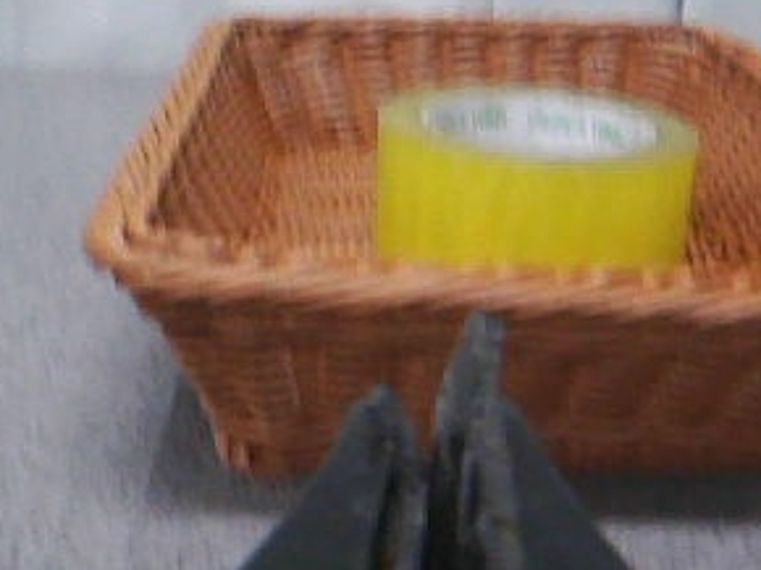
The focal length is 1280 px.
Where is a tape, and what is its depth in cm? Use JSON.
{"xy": [499, 177], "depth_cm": 39.6}
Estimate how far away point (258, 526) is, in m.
0.314
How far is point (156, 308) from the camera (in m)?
0.297
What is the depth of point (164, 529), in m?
0.311
